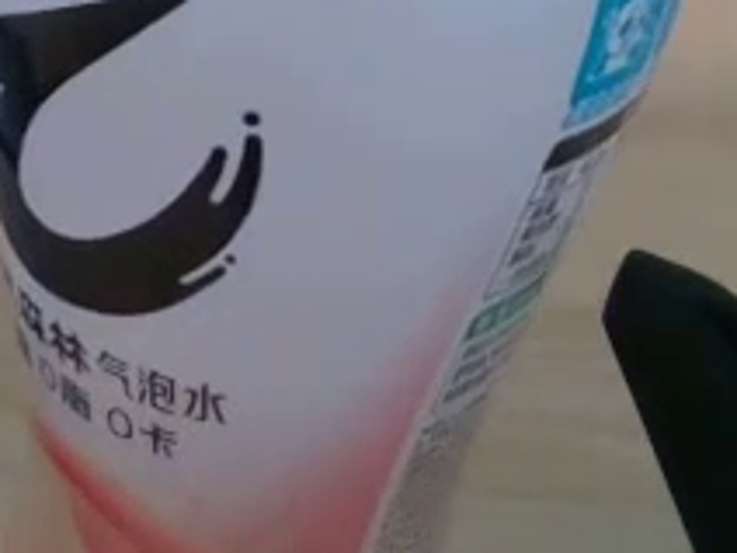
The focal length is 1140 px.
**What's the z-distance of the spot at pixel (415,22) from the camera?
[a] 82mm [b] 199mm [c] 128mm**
a

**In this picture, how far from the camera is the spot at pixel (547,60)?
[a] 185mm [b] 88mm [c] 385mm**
b

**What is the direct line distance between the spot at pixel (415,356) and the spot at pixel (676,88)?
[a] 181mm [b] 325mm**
b

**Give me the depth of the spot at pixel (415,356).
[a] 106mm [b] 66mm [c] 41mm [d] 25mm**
a

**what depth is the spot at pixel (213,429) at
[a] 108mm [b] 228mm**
a

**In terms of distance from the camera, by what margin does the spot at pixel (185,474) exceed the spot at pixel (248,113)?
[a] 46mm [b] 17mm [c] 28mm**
c

